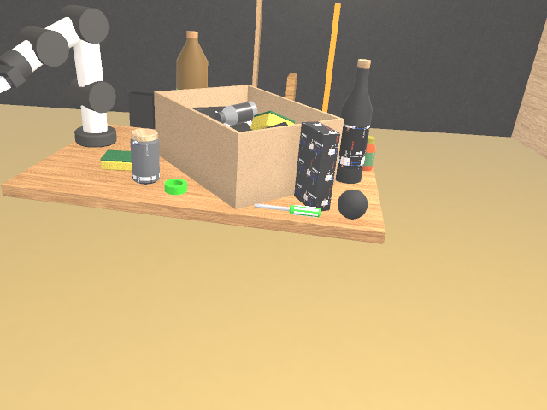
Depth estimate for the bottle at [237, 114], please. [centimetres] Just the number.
124
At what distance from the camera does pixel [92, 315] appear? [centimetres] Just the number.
190
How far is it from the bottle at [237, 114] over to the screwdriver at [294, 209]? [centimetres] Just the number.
36
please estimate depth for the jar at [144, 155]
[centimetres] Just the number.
108
